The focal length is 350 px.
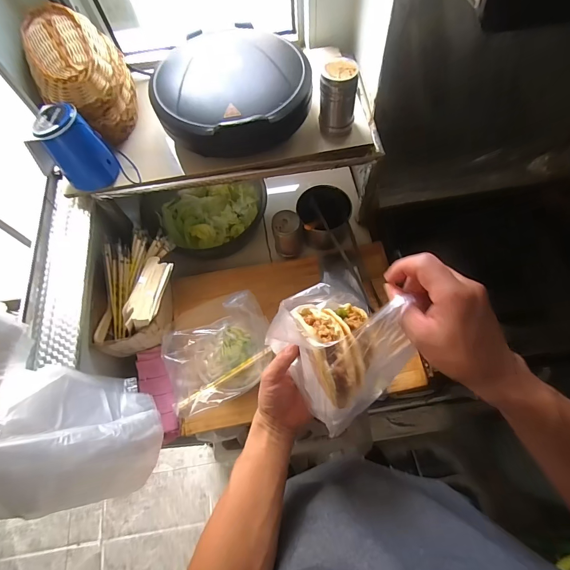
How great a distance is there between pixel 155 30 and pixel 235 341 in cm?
71.5

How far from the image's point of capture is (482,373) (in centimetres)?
29.1

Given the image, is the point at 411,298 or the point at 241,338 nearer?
the point at 411,298

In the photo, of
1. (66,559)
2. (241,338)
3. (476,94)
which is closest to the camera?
(241,338)

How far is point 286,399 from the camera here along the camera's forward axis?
442 mm

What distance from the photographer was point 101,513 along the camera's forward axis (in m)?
1.378

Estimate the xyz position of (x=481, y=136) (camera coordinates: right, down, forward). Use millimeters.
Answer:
(483, -363, 832)

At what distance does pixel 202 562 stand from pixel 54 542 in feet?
4.710

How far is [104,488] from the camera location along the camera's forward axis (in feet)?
1.324

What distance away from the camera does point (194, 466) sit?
140.4 centimetres

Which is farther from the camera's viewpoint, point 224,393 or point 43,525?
point 43,525

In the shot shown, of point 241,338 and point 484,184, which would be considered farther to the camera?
point 484,184

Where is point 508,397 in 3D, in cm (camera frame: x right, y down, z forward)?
(19.4, 9.7, 28.9)

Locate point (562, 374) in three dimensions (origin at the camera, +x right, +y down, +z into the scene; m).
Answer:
(0.704, 0.227, 0.842)

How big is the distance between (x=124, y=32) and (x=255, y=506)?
961 mm

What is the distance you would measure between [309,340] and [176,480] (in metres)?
1.345

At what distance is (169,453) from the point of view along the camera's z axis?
1.441m

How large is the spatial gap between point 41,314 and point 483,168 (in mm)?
1017

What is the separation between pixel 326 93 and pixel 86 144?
41.3 cm

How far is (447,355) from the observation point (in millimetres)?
300

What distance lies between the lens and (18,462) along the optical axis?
0.348m

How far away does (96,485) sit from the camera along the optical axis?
0.398 metres

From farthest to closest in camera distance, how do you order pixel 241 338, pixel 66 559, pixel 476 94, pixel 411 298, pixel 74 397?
pixel 66 559
pixel 476 94
pixel 241 338
pixel 74 397
pixel 411 298
